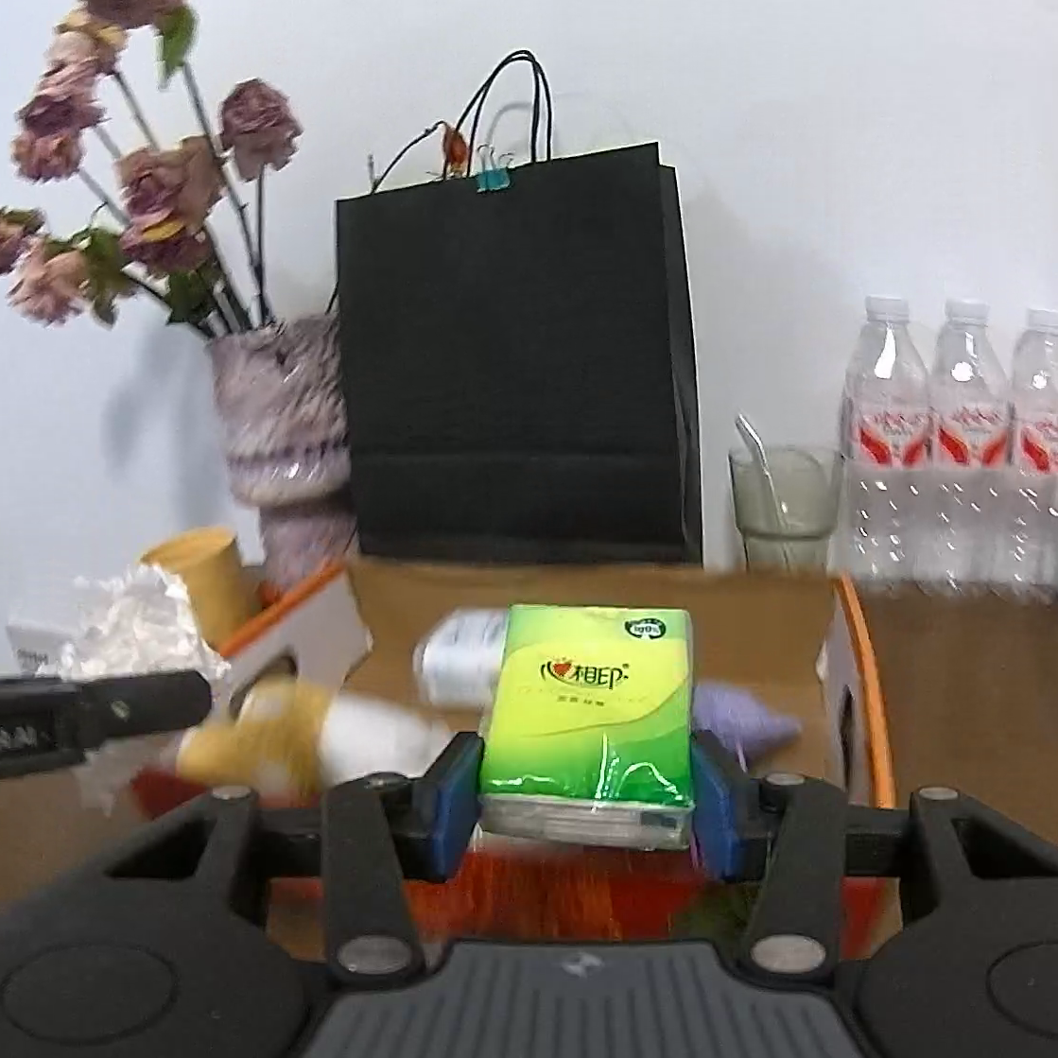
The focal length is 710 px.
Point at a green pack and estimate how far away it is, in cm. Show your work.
Position in the image: (585, 737)
Endpoints: (488, 723), (690, 728)
Apparent size = √((690 - 488)² + (728 - 723)²) = 202 px
Actual size ≈ 4.1 cm
Depth = focal length × actual size / apparent size = 710 × 4.1 / 202 = 14.4 cm
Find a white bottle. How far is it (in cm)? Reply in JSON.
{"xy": [885, 409], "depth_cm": 45.0}
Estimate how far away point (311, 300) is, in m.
0.589
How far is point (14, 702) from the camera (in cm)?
11.0
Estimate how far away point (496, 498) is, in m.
0.493
